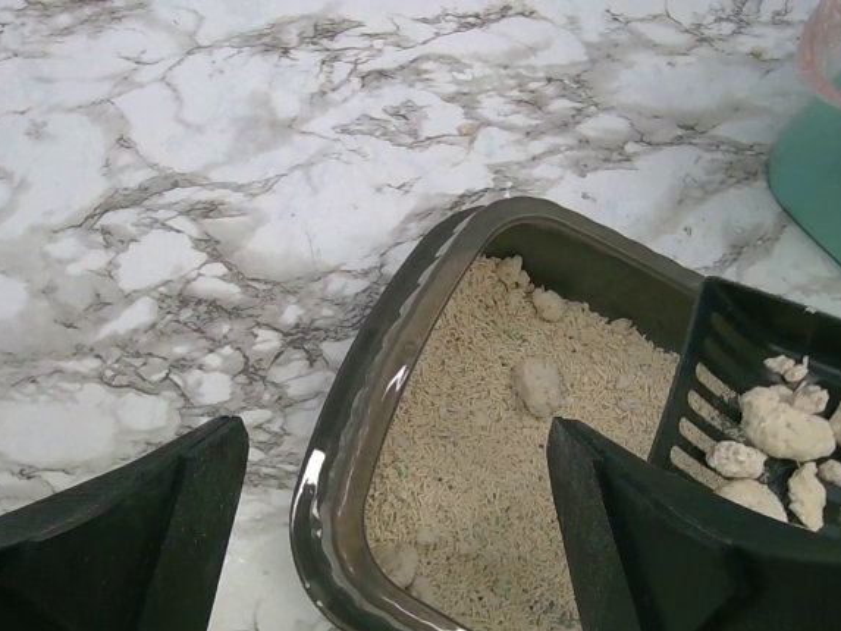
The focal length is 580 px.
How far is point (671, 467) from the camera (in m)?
0.205
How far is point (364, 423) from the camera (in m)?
0.259
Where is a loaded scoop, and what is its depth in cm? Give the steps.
Pixel: (791, 426)
Opposite edges: (769, 490), (825, 314)
Apparent span = √((825 − 769)² + (490 − 314)²) = 185 px
Real span ≈ 7.1 cm
Depth = focal length × real span ÷ apparent span = 580 × 7.1 ÷ 185 = 22.3 cm
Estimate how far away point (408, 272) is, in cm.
29.6
